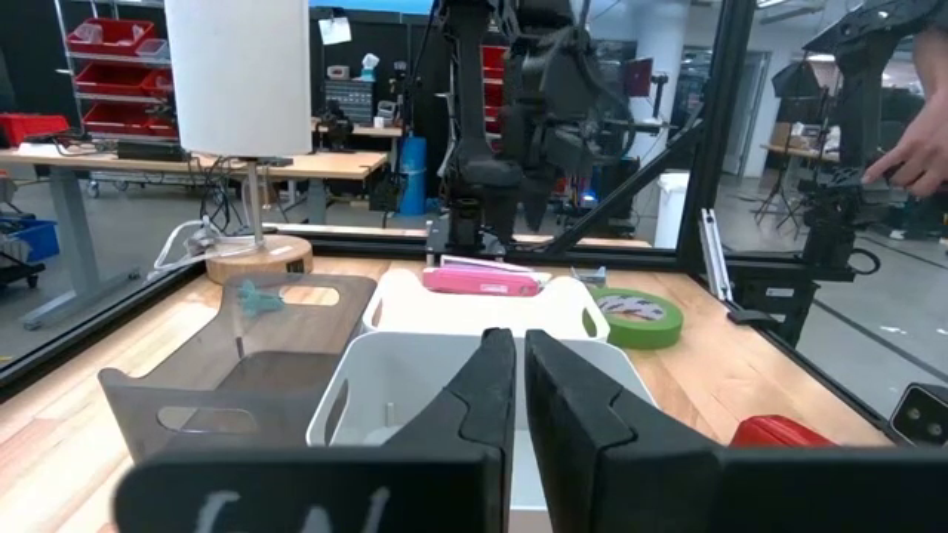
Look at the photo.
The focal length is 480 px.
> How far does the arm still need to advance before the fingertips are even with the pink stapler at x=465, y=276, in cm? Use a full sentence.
The gripper's remaining advance to be level with the pink stapler at x=465, y=276 is 36.5cm.
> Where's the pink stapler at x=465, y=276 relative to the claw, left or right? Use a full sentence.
The side of the gripper that the pink stapler at x=465, y=276 is on is the left.
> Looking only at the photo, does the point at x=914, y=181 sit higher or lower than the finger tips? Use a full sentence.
In the photo, the point at x=914, y=181 appears higher than the finger tips.
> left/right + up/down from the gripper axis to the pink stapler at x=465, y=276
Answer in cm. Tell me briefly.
The gripper should go 2.4cm to the left and 11.7cm down.
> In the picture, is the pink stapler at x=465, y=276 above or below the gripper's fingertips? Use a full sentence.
In the picture, the pink stapler at x=465, y=276 is above the gripper's fingertips.
